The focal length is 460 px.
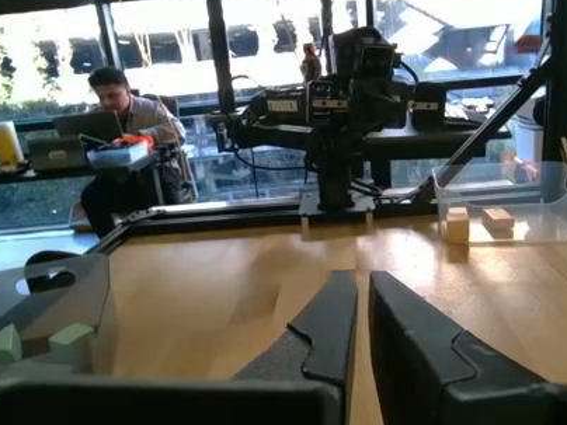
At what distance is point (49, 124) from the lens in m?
3.497

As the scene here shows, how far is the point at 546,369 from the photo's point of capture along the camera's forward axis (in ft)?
1.159

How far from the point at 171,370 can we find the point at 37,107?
144.60 inches

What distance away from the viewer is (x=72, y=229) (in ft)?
11.576

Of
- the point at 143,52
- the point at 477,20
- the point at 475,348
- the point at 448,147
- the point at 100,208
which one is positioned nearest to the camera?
the point at 475,348

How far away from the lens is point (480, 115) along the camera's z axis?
1.060 m

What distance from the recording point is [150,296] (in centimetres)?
58.1

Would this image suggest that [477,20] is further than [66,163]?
Yes

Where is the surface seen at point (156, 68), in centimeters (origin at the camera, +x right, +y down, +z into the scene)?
(-90.2, -103.6, 333.0)

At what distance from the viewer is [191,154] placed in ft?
10.608

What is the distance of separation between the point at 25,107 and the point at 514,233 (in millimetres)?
3779

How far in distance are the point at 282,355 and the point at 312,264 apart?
55.0cm

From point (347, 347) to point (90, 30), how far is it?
3776mm

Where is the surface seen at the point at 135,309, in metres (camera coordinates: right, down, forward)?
(-0.174, 0.115, 0.553)

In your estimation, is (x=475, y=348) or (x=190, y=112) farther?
(x=190, y=112)

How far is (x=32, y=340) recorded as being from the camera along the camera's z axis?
1.681 ft

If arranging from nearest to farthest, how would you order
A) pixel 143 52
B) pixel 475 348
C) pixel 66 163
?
1. pixel 475 348
2. pixel 66 163
3. pixel 143 52

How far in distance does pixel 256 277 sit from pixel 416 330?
531mm

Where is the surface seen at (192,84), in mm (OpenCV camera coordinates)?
(-642, -917, 3322)

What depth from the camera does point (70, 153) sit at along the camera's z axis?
1994 mm

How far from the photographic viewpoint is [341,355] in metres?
0.065

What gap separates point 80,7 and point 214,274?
3.353m

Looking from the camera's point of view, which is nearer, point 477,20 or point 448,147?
point 448,147
